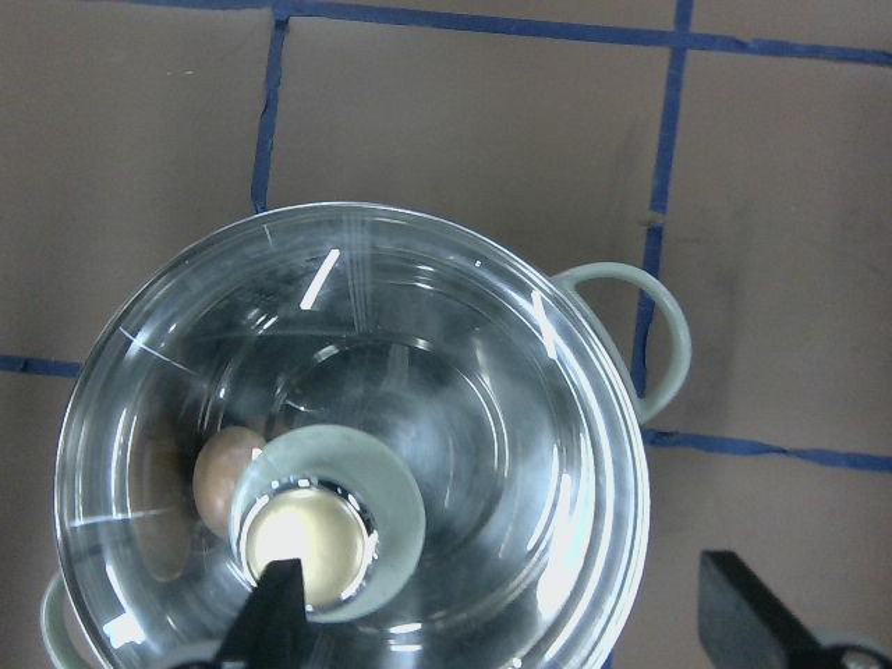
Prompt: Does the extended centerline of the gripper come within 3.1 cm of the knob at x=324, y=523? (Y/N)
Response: N

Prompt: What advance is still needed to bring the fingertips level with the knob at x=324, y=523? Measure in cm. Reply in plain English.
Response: The forward offset of the knob at x=324, y=523 from the gripper's fingertips along the gripper's pointing direction is 3.8 cm.

